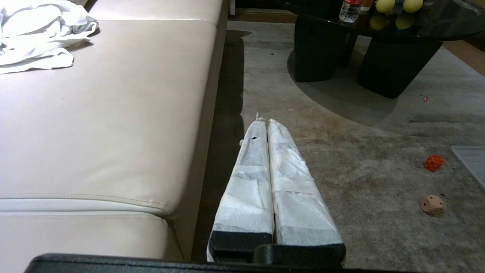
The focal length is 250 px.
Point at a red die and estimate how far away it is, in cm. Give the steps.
Pixel: (433, 162)
Opposite edges: (427, 169), (440, 156)
Size in pixels = √((440 - 427)² + (169 - 156)²) = 18 px
True size ≈ 6.9 cm
Distance from the camera = focal length × true size / size in pixels = 250 × 6.9 / 18 = 95.8 cm
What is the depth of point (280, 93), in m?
1.328
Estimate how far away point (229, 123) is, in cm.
114.2
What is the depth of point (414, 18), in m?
0.969
